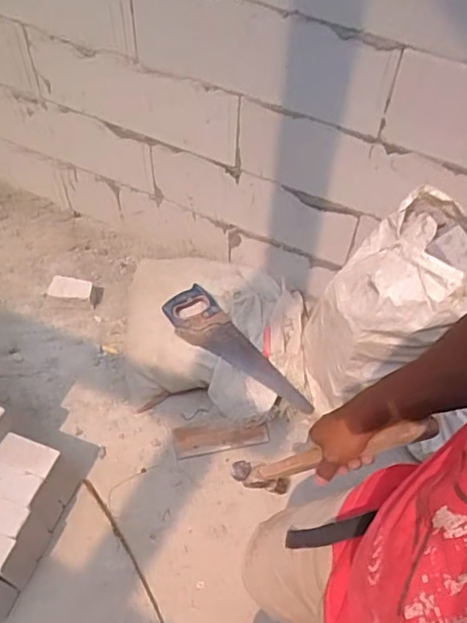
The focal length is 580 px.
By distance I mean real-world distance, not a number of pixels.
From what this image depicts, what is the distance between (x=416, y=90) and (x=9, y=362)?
4.036 feet

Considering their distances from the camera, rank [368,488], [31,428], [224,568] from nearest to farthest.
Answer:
[368,488] → [224,568] → [31,428]

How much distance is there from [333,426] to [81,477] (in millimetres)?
941

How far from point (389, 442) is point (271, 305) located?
922mm

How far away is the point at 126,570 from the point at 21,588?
0.243m

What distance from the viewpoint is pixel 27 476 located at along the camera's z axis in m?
1.262

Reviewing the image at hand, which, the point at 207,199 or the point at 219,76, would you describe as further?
the point at 207,199

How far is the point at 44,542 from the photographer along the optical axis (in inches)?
52.33

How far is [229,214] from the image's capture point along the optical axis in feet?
5.476

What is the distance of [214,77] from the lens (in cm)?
139.5

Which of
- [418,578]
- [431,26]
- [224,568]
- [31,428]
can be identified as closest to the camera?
[418,578]

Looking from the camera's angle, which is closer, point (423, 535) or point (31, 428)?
point (423, 535)

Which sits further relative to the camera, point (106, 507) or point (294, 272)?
point (294, 272)

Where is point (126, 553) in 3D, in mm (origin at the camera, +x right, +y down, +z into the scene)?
(-262, 588, 1337)

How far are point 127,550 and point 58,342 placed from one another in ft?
2.147

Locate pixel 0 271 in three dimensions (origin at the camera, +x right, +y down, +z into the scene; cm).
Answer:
(-72.0, -11.5, 182.3)

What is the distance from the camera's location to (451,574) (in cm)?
34.4

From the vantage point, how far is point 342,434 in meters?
0.681

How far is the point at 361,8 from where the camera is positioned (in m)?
1.277

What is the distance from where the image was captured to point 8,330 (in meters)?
1.709

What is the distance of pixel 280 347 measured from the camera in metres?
1.537

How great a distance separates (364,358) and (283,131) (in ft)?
1.845

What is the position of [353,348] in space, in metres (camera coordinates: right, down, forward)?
(0.260, 0.084, 1.266)
